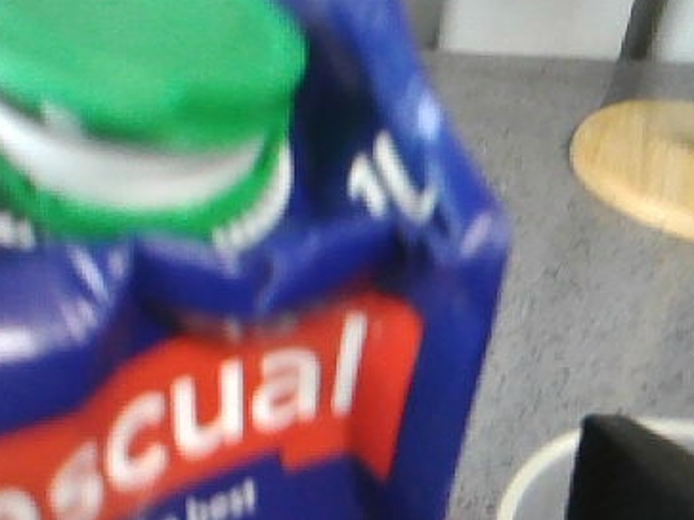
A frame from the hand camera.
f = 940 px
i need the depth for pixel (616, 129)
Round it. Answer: It's roughly 0.49m from the lens.
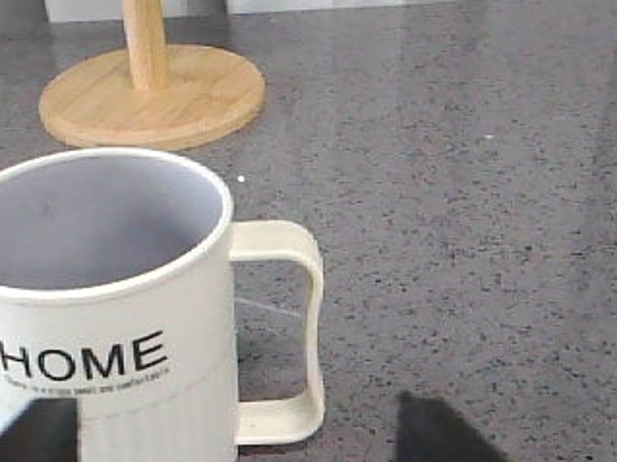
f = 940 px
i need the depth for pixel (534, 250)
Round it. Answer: It's roughly 0.41m from the lens.
